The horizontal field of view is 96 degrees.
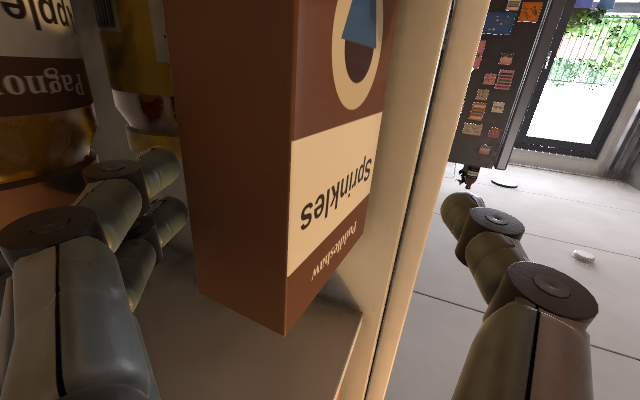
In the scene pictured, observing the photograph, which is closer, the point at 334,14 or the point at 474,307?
the point at 334,14

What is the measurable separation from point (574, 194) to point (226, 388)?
452.2 centimetres

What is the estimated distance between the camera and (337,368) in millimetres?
200

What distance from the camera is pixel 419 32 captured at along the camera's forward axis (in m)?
0.161

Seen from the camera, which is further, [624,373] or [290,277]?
[624,373]

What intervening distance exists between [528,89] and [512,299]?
1.381m

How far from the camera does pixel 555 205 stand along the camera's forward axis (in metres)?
3.107

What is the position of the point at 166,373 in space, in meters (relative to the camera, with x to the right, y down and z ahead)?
(-0.099, 0.112, 0.188)

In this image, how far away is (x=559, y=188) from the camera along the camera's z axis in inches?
143.04

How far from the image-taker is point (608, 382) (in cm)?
127.2

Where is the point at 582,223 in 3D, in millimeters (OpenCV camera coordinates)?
(2478, 222, 2745)

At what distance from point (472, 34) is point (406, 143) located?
70 millimetres

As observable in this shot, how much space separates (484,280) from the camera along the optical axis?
8.9cm

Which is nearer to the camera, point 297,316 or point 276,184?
point 276,184

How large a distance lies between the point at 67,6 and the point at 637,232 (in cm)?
395.0

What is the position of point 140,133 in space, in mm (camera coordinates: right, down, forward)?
(-98, -36, 158)

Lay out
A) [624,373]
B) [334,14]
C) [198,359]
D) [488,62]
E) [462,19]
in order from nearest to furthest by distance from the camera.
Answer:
[334,14] < [462,19] < [198,359] < [488,62] < [624,373]

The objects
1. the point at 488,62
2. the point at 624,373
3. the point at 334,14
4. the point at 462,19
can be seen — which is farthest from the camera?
the point at 624,373

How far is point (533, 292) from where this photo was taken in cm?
7.3

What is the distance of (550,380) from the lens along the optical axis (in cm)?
5.2

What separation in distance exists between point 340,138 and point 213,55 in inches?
2.18

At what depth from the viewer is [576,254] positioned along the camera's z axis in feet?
7.076

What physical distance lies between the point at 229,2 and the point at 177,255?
0.900 feet
